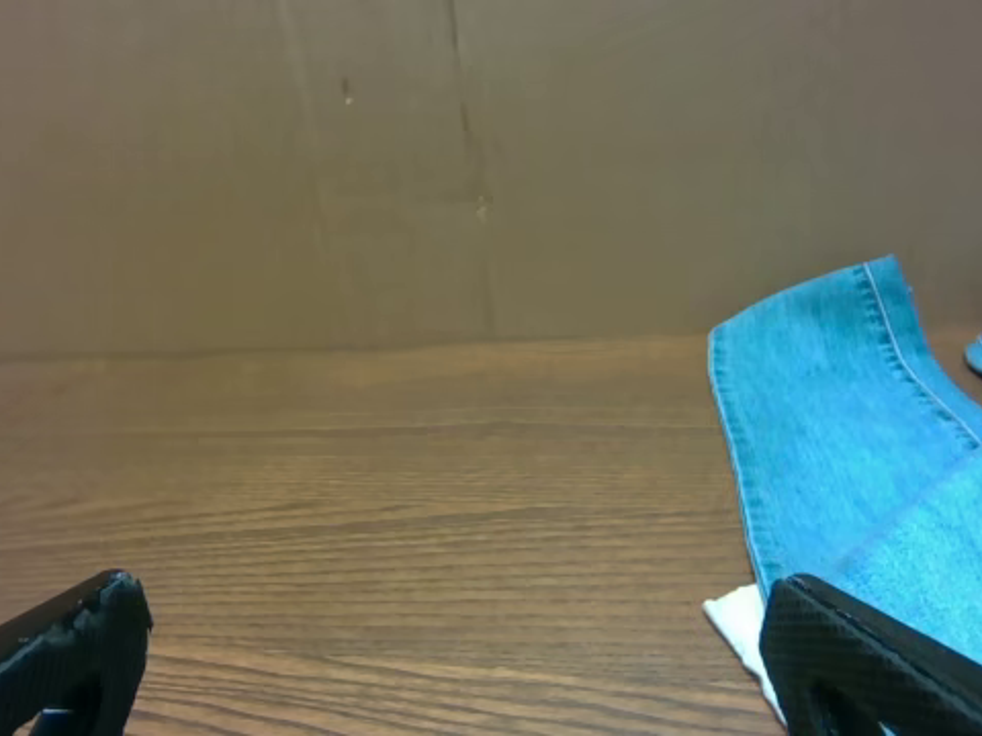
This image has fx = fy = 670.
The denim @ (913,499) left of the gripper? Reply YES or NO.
NO.
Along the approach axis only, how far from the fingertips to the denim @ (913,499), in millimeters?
About 211 mm.
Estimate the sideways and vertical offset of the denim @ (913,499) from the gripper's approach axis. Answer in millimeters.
Right 237 mm / down 134 mm.
